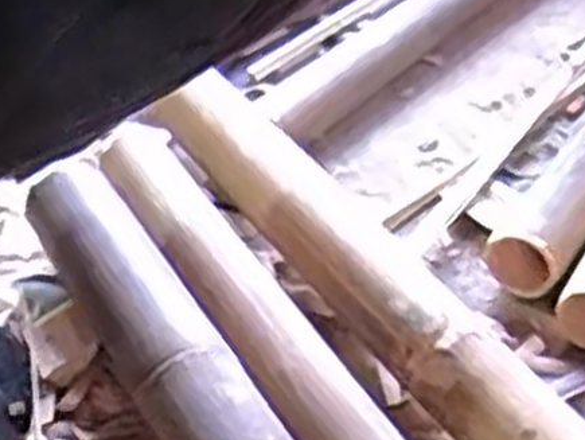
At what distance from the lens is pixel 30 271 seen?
681 millimetres

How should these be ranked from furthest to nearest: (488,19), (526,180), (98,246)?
(488,19)
(526,180)
(98,246)

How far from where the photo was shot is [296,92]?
840 mm

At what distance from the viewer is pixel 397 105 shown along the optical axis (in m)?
0.86

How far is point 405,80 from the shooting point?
901 millimetres

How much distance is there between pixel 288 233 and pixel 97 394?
14.7cm

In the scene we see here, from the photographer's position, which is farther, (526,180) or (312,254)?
(526,180)

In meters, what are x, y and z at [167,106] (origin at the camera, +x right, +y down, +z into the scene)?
(-0.087, -0.079, 0.743)

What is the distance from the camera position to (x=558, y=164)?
73.0 centimetres

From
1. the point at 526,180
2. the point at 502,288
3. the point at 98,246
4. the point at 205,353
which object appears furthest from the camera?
the point at 526,180

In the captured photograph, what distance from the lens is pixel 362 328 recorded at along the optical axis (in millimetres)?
606

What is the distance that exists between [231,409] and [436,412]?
11.1 cm

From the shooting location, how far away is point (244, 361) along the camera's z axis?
576mm

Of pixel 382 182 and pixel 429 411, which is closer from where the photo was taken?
pixel 429 411

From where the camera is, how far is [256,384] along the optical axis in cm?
56.5

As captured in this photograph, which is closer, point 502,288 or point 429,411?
point 429,411

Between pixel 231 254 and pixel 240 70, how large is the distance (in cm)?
26.1

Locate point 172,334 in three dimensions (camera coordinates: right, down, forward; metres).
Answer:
(-0.064, 0.061, 0.574)

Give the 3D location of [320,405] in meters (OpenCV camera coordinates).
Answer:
(0.015, 0.095, 0.543)

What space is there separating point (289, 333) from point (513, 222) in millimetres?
190

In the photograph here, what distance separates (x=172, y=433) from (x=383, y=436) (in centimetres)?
10.6

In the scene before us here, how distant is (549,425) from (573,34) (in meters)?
0.54

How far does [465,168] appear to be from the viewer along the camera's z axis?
30.08 inches
